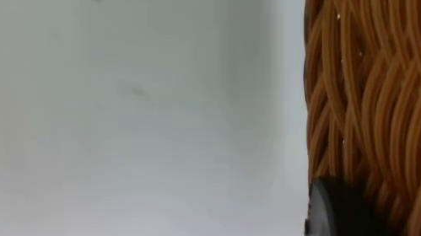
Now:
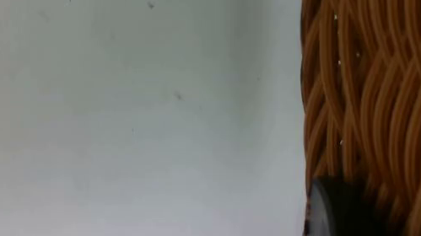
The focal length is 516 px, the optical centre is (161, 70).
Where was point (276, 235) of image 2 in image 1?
[265, 223]
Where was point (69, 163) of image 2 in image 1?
[23, 178]
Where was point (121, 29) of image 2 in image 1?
[63, 26]
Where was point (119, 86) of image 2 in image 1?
[69, 88]
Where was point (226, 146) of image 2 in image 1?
[199, 136]
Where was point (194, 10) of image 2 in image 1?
out of view
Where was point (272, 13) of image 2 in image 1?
out of view
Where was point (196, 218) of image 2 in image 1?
[174, 218]
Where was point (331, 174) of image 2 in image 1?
on the gripper
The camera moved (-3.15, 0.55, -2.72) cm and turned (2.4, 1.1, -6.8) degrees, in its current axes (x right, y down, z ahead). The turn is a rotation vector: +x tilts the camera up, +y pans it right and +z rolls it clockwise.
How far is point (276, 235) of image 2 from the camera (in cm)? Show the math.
Match in image 1: (265, 223)
Lens distortion: small
Corrected for the turn = (265, 223) rotated by (-2.4, -1.1, 6.8) degrees = (236, 257)
Shift in x = 236 - 276 = -40 px
Pixels from centre = 236 - 161 = 75 px
Depth = (focal length · move right - pixels from centre · move ahead) / shift = (516 · (-3.15) - 75 · (-2.72)) / (-40) = (-1625.4 - (-204)) / (-40) = -1421.4 / (-40) = 35.5 cm
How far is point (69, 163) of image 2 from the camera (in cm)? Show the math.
Match in image 1: (23, 178)
Lens distortion: small
Corrected for the turn = (23, 178) rotated by (-2.4, -1.1, 6.8) degrees = (-2, 183)
Shift in x = -2 - 69 = -71 px
Pixels from centre = -2 - 161 = -163 px
Depth = (focal length · move right - pixels from centre · move ahead) / shift = (516 · (-3.15) - (-163) · (-2.72)) / (-71) = (-1625.4 - 443.36) / (-71) = -2068.76 / (-71) = 29.1 cm
